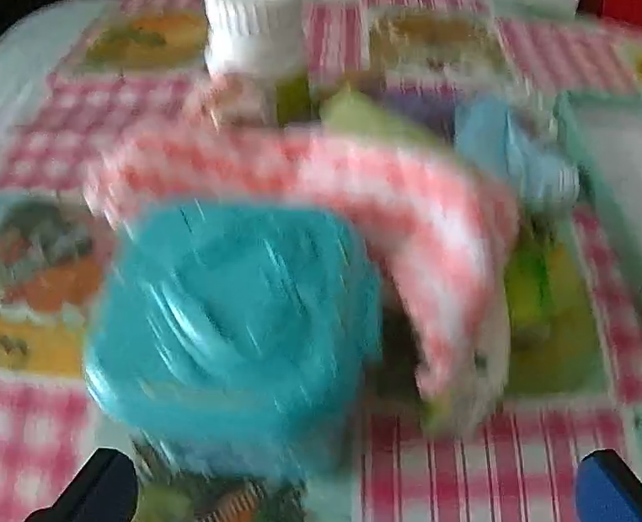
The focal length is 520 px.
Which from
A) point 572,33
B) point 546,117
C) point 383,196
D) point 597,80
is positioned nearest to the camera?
point 383,196

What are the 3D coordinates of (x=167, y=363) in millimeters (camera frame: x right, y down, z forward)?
(-42, 27, 135)

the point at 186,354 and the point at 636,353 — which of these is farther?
the point at 636,353

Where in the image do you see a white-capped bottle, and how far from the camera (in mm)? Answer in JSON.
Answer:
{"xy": [255, 34], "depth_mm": 251}

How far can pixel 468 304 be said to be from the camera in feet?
0.46

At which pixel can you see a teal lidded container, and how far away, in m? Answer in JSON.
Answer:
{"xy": [230, 317], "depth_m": 0.141}

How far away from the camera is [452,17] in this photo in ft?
1.41

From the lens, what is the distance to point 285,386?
0.13 metres

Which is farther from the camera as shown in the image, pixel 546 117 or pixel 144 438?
pixel 546 117

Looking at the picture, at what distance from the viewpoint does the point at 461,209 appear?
0.515 ft

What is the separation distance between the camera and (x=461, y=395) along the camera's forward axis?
16.5 cm

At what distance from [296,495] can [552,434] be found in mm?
115

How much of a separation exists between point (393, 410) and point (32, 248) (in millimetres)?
217

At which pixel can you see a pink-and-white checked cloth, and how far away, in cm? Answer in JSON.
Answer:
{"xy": [356, 199], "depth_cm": 18.2}

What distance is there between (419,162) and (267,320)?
0.08 metres

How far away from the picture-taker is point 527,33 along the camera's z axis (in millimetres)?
421

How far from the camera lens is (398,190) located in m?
0.18

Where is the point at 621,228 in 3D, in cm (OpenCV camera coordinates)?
(16.3, -2.0, 24.9)

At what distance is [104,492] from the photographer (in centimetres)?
9.0

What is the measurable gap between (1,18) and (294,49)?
0.59 m
